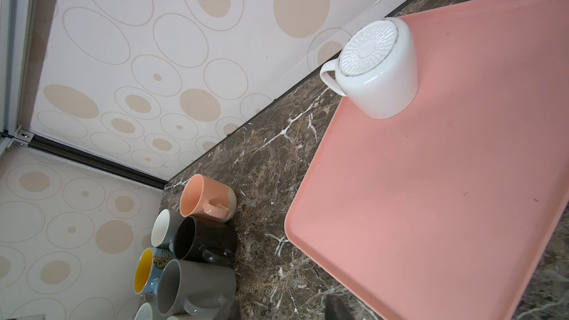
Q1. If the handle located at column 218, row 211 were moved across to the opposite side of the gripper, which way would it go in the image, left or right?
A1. right

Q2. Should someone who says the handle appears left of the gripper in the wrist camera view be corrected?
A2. no

